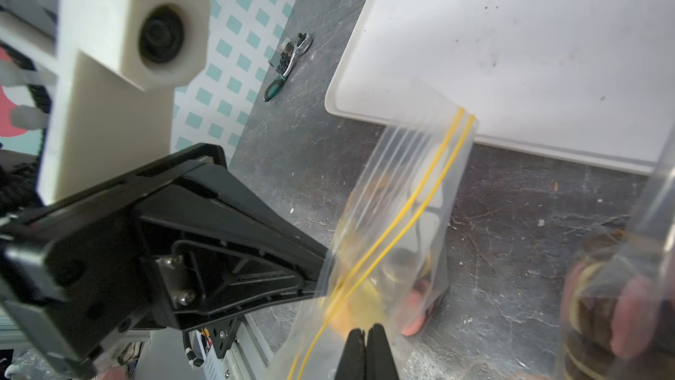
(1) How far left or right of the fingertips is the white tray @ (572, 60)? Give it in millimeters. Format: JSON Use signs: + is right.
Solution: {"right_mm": 147}
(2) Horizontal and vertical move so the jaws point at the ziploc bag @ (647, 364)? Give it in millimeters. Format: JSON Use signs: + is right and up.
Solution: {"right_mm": 101, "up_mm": -2}
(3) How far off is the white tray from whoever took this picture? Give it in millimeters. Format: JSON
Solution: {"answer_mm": 182}
